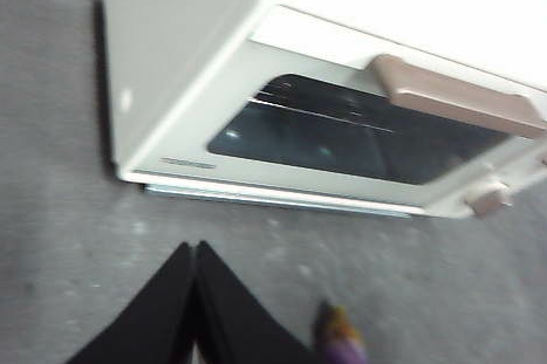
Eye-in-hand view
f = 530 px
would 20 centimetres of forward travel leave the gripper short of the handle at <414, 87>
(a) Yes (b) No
(b)
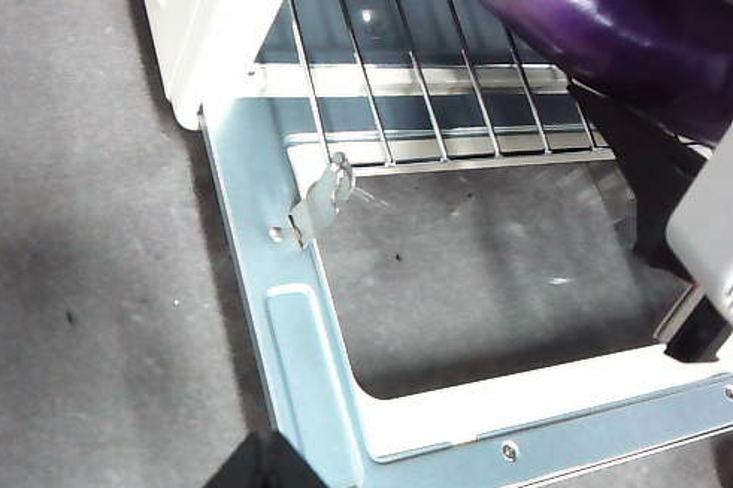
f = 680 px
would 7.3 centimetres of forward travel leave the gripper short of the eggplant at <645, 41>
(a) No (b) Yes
(b)
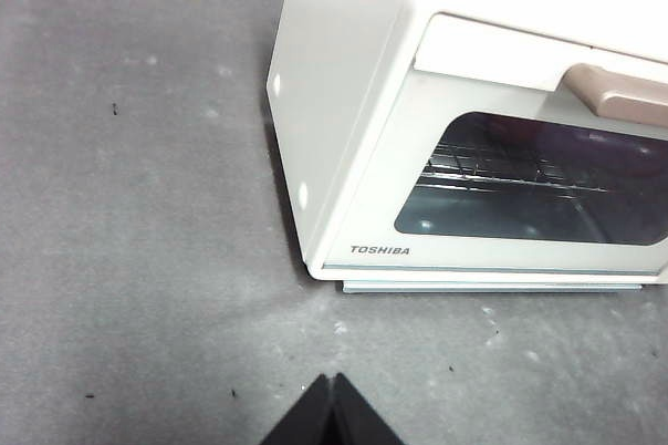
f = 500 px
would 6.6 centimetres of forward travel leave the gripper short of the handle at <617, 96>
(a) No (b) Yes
(b)
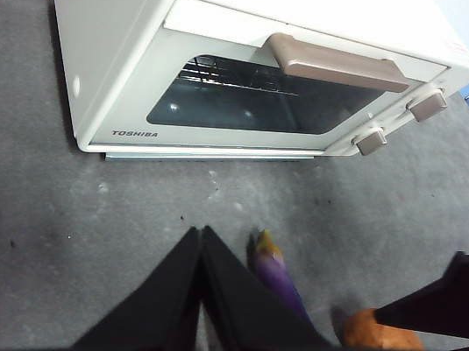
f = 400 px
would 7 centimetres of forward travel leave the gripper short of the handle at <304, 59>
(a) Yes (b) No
(a)
